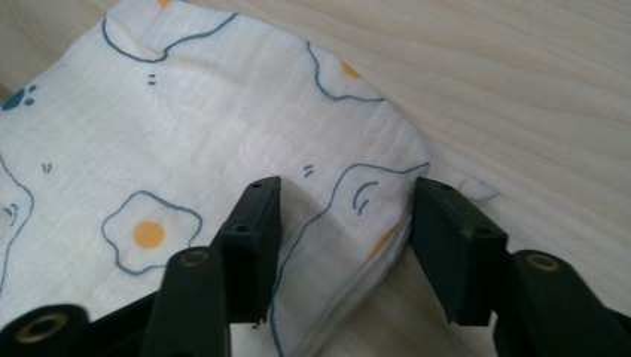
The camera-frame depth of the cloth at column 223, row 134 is 10 centimeters.
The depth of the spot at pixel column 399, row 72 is 13 centimeters.
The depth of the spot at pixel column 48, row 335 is 5 centimeters.
